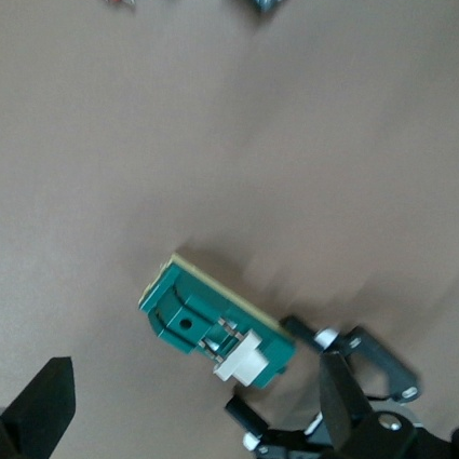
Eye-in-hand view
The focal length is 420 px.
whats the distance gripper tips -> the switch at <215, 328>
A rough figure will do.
14 cm
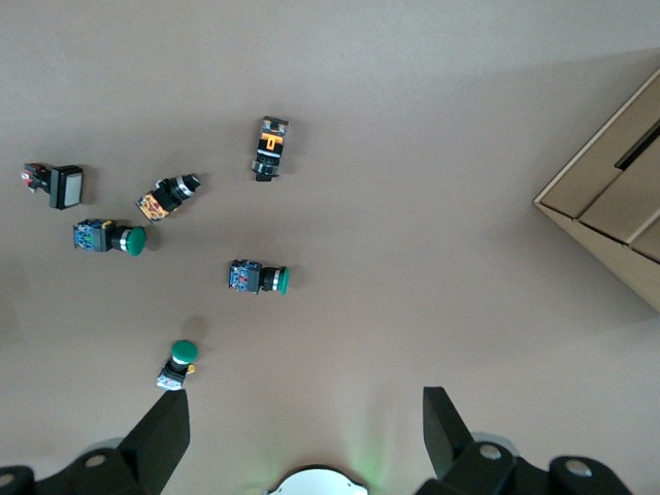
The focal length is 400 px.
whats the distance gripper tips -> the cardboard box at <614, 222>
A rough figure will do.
40 cm
